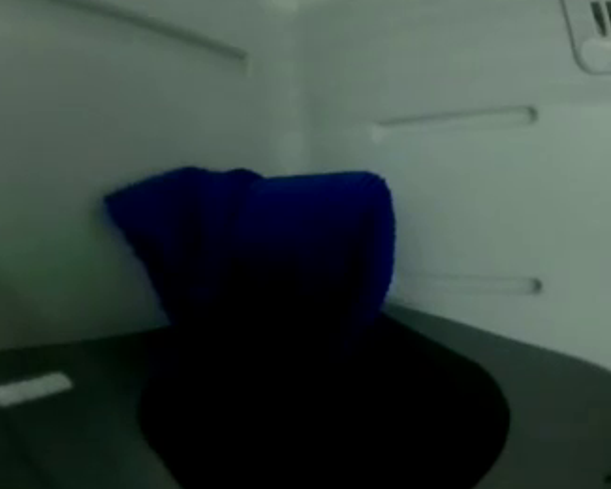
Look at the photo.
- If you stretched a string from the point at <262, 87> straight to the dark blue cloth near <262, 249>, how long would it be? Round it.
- 6 centimeters.
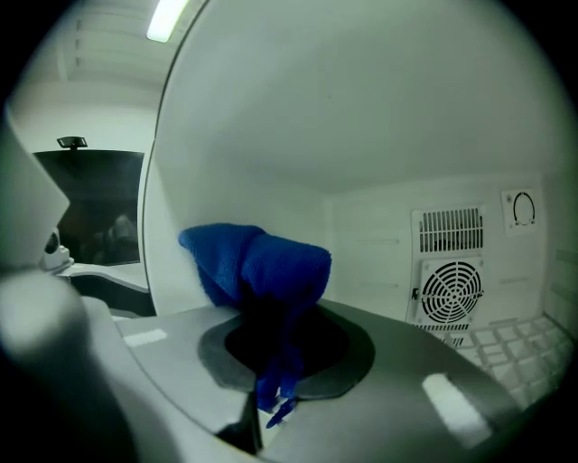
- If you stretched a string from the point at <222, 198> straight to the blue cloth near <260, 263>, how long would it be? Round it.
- 5 centimeters.
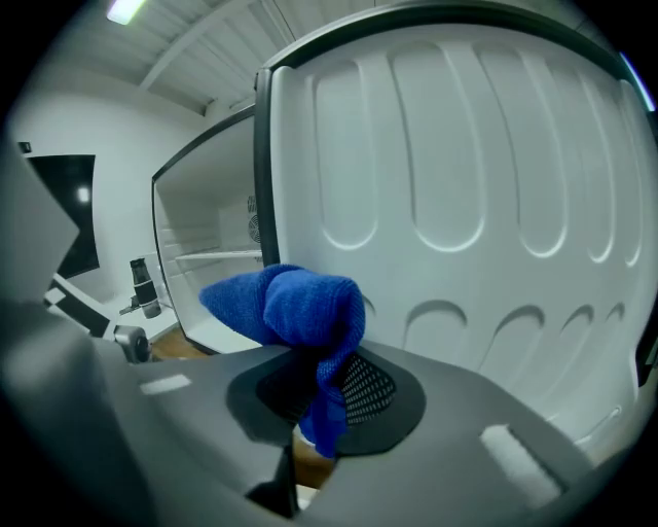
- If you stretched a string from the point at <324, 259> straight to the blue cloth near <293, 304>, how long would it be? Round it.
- 5 centimeters.
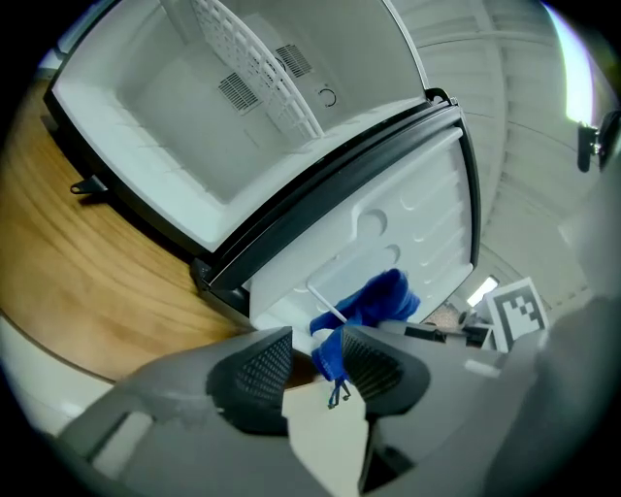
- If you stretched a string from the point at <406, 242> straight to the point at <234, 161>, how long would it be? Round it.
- 38 centimeters.
